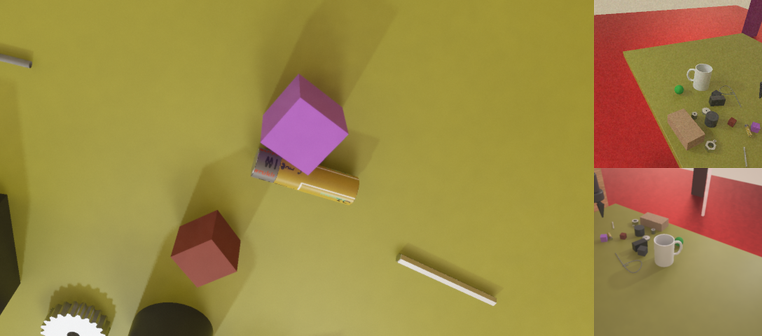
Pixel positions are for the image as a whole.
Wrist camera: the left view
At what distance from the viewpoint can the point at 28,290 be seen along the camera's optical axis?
27.7 cm

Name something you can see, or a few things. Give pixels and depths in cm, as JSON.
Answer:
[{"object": "block", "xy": [304, 126], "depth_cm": 19.6}, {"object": "gear", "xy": [75, 321], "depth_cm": 27.7}, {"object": "battery", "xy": [311, 183], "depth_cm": 22.5}]

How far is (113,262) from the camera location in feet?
0.876

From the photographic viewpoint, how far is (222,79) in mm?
212

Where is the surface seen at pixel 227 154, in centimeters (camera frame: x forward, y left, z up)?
(23.2, 3.3, 0.7)

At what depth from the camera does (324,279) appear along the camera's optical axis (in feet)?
0.908

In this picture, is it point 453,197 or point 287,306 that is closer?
point 453,197

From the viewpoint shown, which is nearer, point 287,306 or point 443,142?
point 443,142

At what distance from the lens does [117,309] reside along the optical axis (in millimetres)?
286

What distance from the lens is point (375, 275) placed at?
276mm

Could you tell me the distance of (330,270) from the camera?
27.3 centimetres

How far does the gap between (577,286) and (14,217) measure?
0.313 meters

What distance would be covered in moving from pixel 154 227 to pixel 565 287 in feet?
0.772

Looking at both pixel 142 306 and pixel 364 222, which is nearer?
pixel 364 222

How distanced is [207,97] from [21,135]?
0.293 feet

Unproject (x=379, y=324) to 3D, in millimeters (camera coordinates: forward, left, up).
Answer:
(297, -50, -95)

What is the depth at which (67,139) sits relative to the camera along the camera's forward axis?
0.743 feet

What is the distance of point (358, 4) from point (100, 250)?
0.183 metres
